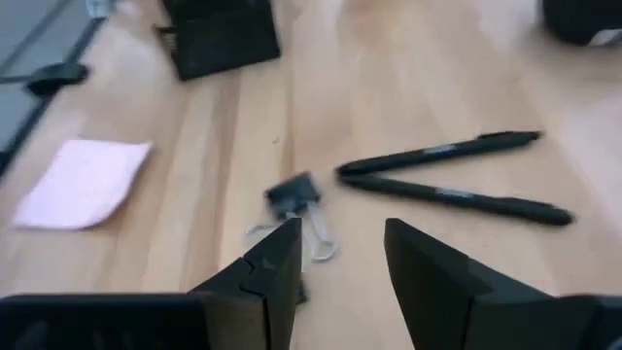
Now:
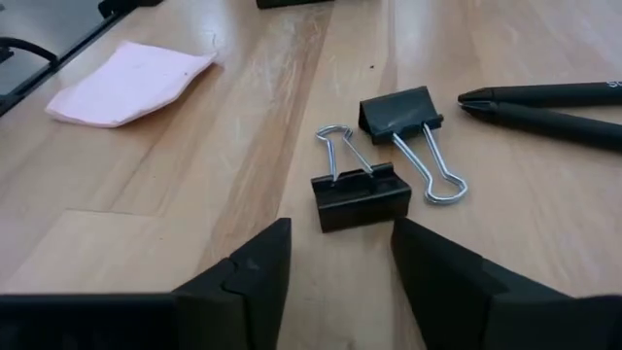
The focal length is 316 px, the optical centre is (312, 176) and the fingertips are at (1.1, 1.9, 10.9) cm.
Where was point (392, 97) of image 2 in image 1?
[286, 183]
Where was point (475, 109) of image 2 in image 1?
[344, 181]
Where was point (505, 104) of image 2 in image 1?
[364, 175]
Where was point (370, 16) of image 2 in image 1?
[272, 86]
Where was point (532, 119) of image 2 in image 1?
[380, 186]
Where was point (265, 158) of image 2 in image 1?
[202, 246]
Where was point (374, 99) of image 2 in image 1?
[275, 187]
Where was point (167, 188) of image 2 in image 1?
[135, 278]
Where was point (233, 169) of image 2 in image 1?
[181, 255]
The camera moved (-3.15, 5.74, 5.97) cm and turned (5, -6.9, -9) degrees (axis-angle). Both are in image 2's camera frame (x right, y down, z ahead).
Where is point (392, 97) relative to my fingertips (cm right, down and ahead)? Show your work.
Match in image 1: (286, 183)
Lens distortion: small
Without the rotation = (286, 183) rotated by (-5, 6.9, 9) degrees = (321, 209)
Parallax in y = 209 − 97 = 112 px
Pixels from centre = 209 − 176 = 33 px
Depth = (focal length × move down − pixels from centre × move ahead) / parallax = (316 × 5.74 − 33 × 5.97) / 112 = (1813.84 − 197.01) / 112 = 1616.83 / 112 = 14.4 cm
Right of the camera = (x − centre x) × depth / focal length = (392 − 312) × 14.4 / 316 = 3.6 cm
Down from the camera = (y − centre y) × depth / focal length = (97 − 176) × 14.4 / 316 = -3.6 cm
From the fingertips = (right, down, depth) − fingertips = (3.6, -3.6, 14.4) − (1.1, 1.9, 10.9) = (2.5, -5.5, 3.5) cm
Between the fingers? no
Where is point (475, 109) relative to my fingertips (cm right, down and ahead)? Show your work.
Match in image 1: (344, 181)
Lens distortion: small
Without the rotation = (344, 181) rotated by (-5, 6.9, 9) degrees = (380, 217)
Parallax in y = 217 − 109 = 108 px
Pixels from centre = 217 − 176 = 41 px
Depth = (focal length × move down − pixels from centre × move ahead) / parallax = (316 × 5.74 − 41 × 5.97) / 108 = (1813.84 − 244.77) / 108 = 1569.07 / 108 = 14.5 cm
Right of the camera = (x − centre x) × depth / focal length = (475 − 312) × 14.5 / 316 = 7.5 cm
Down from the camera = (y − centre y) × depth / focal length = (109 − 176) × 14.5 / 316 = -3.1 cm
From the fingertips = (right, down, depth) − fingertips = (7.5, -3.1, 14.5) − (1.1, 1.9, 10.9) = (6.4, -5.0, 3.6) cm
Between the fingers? no
